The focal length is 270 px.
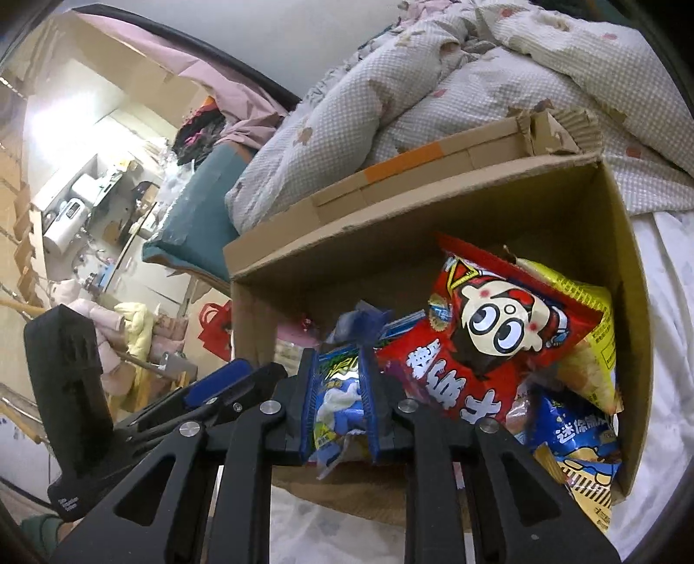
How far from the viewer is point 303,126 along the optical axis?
35.5 cm

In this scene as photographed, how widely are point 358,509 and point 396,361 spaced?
10.8cm

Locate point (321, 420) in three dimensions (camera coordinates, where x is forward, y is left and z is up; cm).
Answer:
(15.7, 1.0, -8.4)

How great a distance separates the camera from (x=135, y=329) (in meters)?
1.670

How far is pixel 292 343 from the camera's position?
245 millimetres

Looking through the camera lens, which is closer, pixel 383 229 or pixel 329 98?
pixel 383 229

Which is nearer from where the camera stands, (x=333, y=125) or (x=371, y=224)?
(x=371, y=224)

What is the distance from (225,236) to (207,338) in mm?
585

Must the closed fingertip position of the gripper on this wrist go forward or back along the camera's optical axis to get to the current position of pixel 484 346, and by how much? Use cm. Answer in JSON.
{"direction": "back", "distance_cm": 3.8}

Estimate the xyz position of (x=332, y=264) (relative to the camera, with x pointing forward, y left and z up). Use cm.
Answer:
(21.0, 0.3, 2.0)

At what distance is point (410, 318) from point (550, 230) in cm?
13.9

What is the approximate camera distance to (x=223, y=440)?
6.5cm

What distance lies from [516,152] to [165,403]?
0.396m

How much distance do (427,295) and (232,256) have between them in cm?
17.6

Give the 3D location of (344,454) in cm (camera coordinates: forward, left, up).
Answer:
(14.7, -0.5, -10.5)

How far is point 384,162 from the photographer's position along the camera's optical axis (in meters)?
0.293

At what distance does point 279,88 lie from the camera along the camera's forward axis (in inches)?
35.16

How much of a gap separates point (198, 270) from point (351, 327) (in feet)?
1.440

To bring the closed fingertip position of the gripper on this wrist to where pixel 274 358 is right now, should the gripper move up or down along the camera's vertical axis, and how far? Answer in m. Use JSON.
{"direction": "down", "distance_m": 0.028}

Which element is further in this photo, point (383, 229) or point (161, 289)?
point (161, 289)

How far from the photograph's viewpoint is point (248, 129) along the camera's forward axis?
757 millimetres

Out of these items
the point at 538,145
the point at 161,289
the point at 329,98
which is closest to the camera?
the point at 538,145

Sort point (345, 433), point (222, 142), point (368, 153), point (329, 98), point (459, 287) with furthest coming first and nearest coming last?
point (222, 142)
point (368, 153)
point (329, 98)
point (345, 433)
point (459, 287)

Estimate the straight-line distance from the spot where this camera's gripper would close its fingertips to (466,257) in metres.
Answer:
0.086

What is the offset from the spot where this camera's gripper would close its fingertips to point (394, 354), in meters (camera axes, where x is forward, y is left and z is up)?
(0.019, -0.032, -0.001)

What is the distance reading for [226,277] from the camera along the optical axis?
571mm

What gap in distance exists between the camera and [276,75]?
102.2 cm
